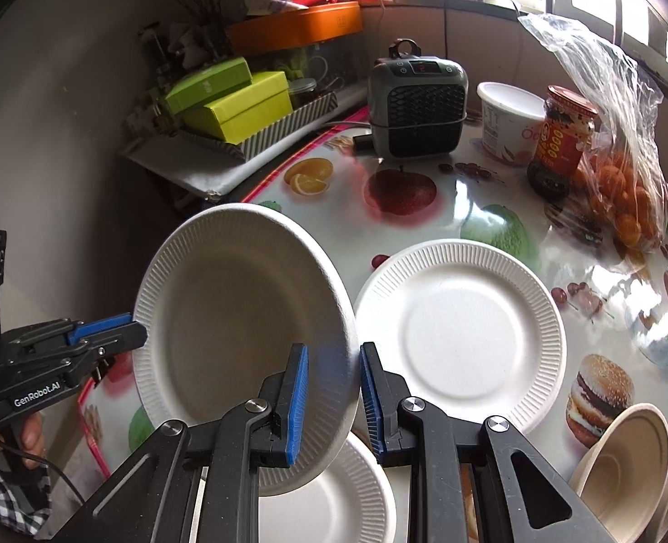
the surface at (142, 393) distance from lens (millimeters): 141
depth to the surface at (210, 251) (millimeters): 159
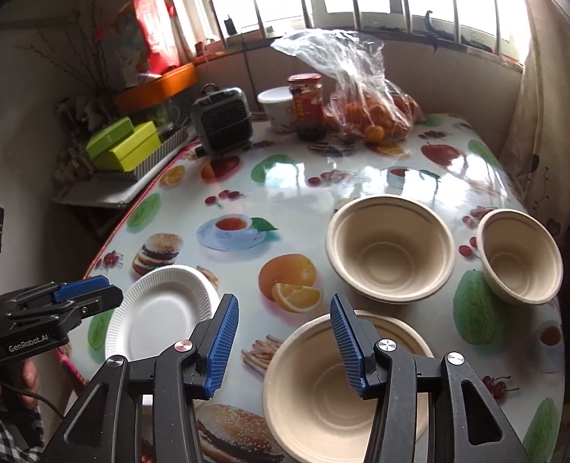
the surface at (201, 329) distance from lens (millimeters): 88
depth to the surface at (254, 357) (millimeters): 208
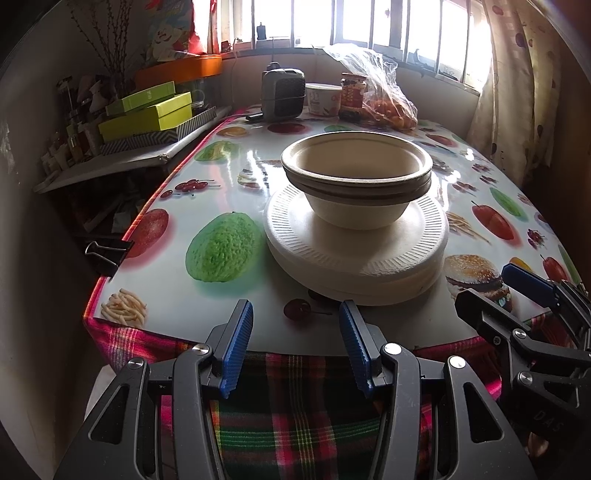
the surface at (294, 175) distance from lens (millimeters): 158
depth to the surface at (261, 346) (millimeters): 142
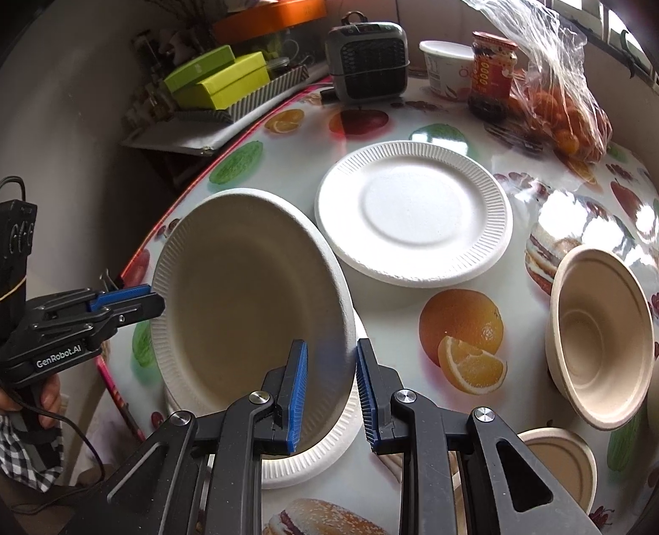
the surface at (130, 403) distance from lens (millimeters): 184
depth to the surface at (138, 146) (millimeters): 615
